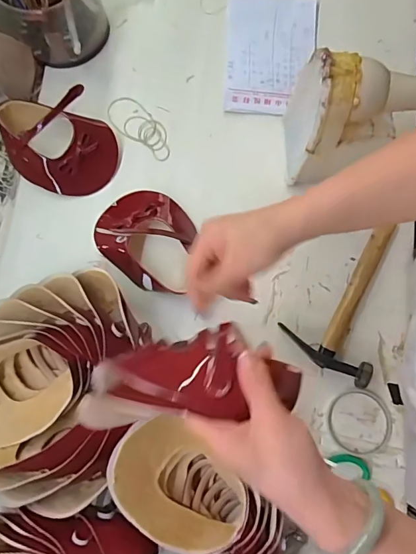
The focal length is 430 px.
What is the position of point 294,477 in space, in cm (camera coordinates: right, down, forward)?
(6.0, 13.9, 30.5)

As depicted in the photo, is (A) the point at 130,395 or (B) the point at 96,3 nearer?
(A) the point at 130,395

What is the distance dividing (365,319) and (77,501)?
0.449 metres

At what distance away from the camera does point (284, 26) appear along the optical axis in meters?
0.712

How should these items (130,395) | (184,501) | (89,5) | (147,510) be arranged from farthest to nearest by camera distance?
(89,5) → (184,501) → (147,510) → (130,395)

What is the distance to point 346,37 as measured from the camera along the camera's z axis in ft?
2.407

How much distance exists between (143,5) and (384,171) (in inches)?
22.20

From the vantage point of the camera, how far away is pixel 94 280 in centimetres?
58.6

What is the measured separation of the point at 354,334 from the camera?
622 mm

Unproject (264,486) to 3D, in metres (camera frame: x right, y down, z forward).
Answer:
(0.040, 0.148, 0.310)

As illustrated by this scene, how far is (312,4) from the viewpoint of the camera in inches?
28.42

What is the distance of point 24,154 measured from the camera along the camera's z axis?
2.109ft

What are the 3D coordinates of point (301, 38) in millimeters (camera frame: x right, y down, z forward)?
(155, -397, 712)

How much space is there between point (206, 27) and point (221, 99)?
0.458ft

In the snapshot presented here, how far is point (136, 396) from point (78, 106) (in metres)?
0.487

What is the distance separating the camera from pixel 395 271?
2.158ft

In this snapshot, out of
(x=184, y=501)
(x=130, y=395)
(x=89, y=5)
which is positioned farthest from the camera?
(x=89, y=5)

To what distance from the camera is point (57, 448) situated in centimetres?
50.8

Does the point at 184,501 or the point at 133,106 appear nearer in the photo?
the point at 184,501

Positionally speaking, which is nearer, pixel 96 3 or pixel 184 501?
pixel 184 501

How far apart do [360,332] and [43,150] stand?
0.531 m

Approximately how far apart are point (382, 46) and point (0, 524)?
879 millimetres

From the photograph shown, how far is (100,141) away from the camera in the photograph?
2.130 feet
